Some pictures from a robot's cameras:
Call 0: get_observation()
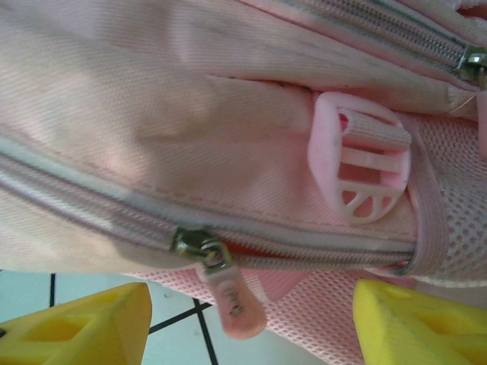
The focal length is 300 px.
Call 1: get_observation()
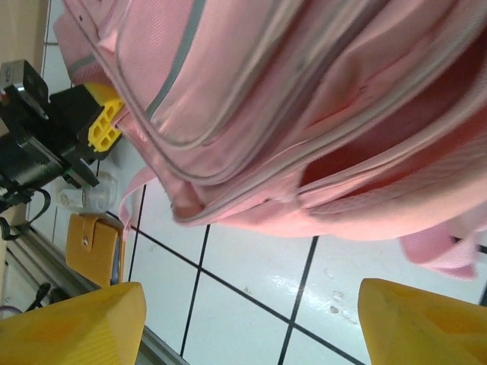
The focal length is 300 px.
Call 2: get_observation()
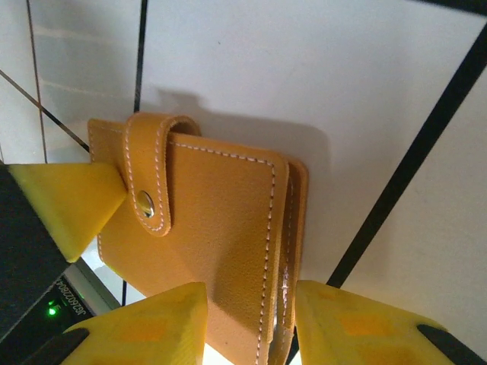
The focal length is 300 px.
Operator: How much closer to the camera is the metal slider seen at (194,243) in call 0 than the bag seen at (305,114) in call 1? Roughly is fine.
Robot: 6 centimeters
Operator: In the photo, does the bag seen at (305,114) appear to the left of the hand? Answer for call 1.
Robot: no
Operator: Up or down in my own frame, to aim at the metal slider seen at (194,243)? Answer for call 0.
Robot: up
